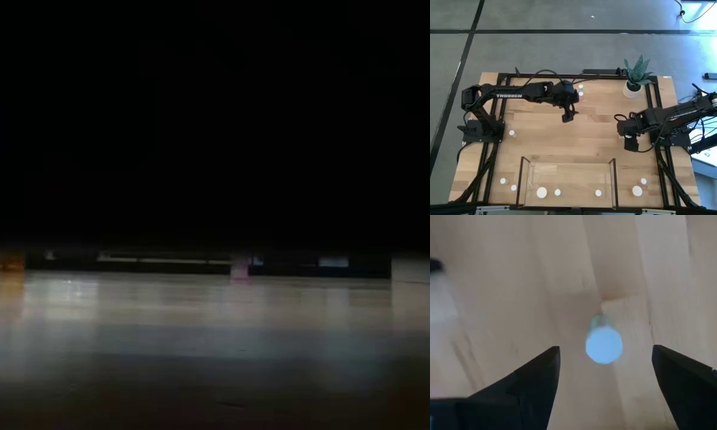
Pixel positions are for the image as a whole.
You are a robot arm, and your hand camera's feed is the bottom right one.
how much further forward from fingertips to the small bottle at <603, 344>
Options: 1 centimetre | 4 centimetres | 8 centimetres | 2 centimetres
2 centimetres
